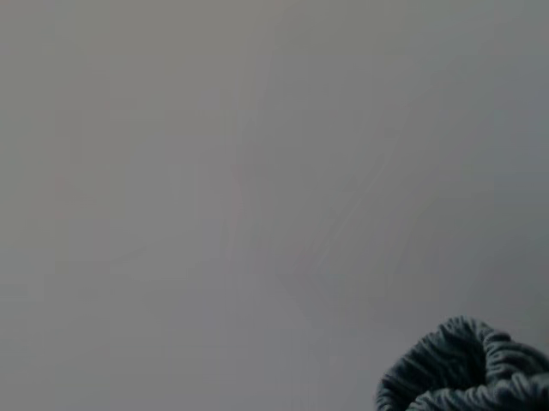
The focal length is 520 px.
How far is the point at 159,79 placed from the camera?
0.937 feet

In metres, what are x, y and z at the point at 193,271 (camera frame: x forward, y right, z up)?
(0.371, -0.062, -0.048)

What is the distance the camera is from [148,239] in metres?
0.36

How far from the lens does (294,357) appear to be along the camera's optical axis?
0.41m

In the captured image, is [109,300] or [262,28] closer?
[262,28]

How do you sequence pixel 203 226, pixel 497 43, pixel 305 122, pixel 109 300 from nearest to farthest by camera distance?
pixel 497 43, pixel 305 122, pixel 203 226, pixel 109 300

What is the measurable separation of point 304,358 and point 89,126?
23.3cm

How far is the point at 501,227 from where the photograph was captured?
0.29 meters

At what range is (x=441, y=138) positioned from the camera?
0.879 feet

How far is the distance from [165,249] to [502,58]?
24.0 cm

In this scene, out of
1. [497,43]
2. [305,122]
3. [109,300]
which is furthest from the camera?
[109,300]

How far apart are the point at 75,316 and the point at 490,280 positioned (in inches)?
12.69

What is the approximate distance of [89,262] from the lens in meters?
0.39

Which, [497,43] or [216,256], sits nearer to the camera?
[497,43]

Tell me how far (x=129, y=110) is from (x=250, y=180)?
0.08 meters

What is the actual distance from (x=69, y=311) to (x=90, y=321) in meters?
0.02

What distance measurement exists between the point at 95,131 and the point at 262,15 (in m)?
0.13

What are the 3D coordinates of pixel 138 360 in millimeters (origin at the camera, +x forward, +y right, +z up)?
(456, -123, -137)

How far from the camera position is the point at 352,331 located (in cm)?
37.6

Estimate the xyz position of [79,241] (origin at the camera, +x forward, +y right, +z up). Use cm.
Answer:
(37.2, -14.3, -2.7)

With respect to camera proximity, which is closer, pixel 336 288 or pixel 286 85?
pixel 286 85

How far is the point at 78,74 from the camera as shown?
11.71 inches

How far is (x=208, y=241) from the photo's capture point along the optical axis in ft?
1.14
